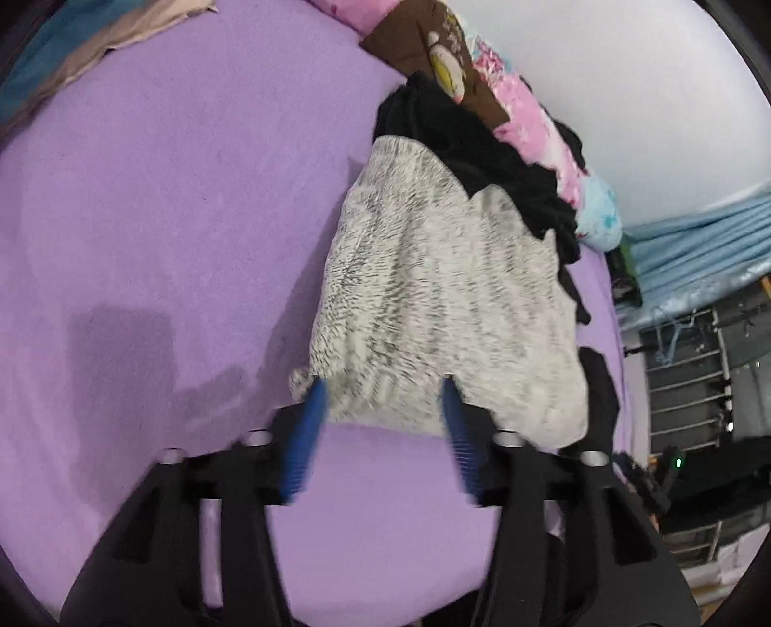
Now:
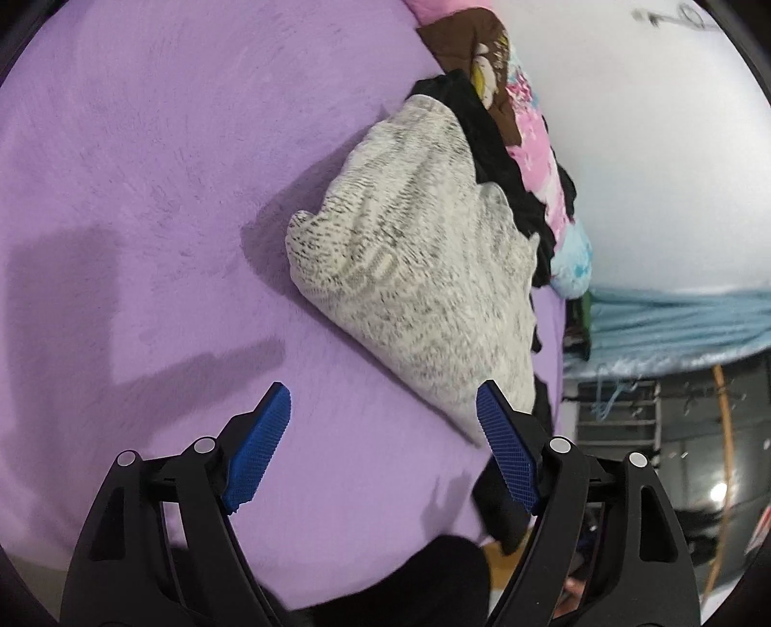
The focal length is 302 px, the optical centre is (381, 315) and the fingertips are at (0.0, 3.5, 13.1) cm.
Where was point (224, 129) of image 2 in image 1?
[201, 284]
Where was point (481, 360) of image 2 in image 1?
[510, 407]
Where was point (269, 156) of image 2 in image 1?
[256, 290]
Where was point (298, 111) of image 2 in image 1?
[264, 223]
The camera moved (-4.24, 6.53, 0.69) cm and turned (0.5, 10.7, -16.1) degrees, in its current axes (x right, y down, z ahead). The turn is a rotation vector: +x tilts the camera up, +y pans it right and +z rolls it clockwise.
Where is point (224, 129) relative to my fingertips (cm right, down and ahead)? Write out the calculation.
Match in image 1: (201, 284)
Lens distortion: too large to triangulate
Depth: about 14.9 cm
Right of the camera: about -10.3 cm
Down from the camera: about -12.2 cm
Offset = (right, down, depth) - fingertips = (-10.3, -12.2, 14.9) - (0.0, 3.5, 13.1) = (-10.3, -15.7, 1.8) cm
Between the fingers? no
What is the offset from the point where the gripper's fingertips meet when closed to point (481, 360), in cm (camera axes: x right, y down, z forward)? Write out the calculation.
Match in image 1: (510, 407)
Lens distortion: too large to triangulate
Depth: about 26.0 cm
Right of the camera: about 9.0 cm
Down from the camera: about 4.0 cm
Offset = (right, down, depth) - fingertips = (9.0, 4.0, 26.0) - (0.0, 3.5, 13.1) = (9.0, 0.5, 12.9) cm
Between the fingers? no
